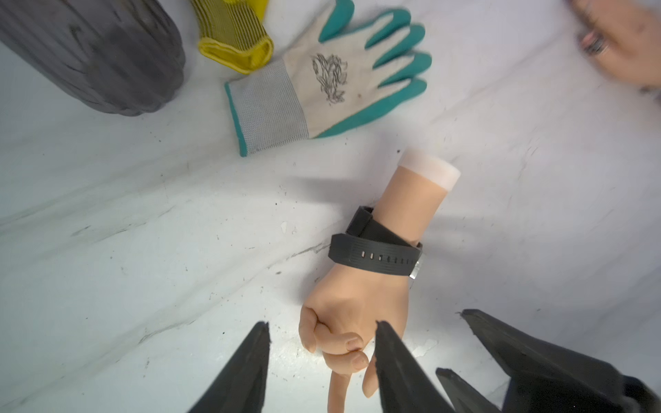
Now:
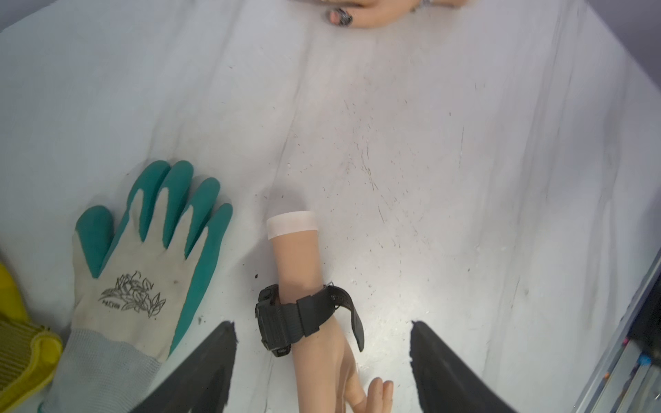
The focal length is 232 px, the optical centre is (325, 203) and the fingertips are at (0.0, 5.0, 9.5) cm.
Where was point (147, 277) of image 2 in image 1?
[348, 74]
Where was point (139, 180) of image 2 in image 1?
[395, 10]
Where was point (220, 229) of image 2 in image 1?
[408, 94]
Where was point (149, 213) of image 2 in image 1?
[382, 36]
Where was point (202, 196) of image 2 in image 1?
[419, 60]
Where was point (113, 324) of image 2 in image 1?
[304, 80]
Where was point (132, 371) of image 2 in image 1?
[287, 122]
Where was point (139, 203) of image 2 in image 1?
[383, 23]
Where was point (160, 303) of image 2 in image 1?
[340, 98]
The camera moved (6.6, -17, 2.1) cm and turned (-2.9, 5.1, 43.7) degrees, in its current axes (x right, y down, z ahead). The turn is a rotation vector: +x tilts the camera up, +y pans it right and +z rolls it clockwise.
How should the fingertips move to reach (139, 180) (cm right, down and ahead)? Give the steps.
In image 1: (395, 10)
Lens distortion: small
Corrected for the turn = (395, 10) rotated by (2.9, -5.1, -43.7) degrees = (214, 2)
Parallax in y = 2 - 180 = -178 px
Pixels from centre = 2 - 203 = -201 px
Depth = (focal length · move down - pixels from centre · move ahead) / parallax = (232 · (-17) - (-201) · 2.1) / (-178) = (-3944 - (-422.1)) / (-178) = -3521.9 / (-178) = 19.8 cm
Right of the camera ≈ -15.8 cm
Down from the camera ≈ -1.8 cm
Offset = (right, down, depth) - fingertips = (-15.8, -1.8, 19.8) - (0.0, 5.0, 9.5) = (-15.8, -6.8, 10.3) cm
If I closed now, would that point be between the fingertips? no
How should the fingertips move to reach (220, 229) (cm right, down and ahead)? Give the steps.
In image 1: (408, 94)
Lens distortion: small
Corrected for the turn = (408, 94) rotated by (2.9, -5.1, -43.7) degrees = (286, 61)
Parallax in y = 61 - 229 = -168 px
Pixels from centre = 61 - 203 = -142 px
Depth = (focal length · move down - pixels from centre · move ahead) / parallax = (232 · (-17) - (-142) · 2.1) / (-168) = (-3944 - (-298.2)) / (-168) = -3645.8 / (-168) = 21.7 cm
Right of the camera ≈ -9.8 cm
Down from the camera ≈ 2.2 cm
Offset = (right, down, depth) - fingertips = (-9.8, 2.2, 21.7) - (0.0, 5.0, 9.5) = (-9.8, -2.8, 12.2) cm
If I closed now, would that point be between the fingertips? no
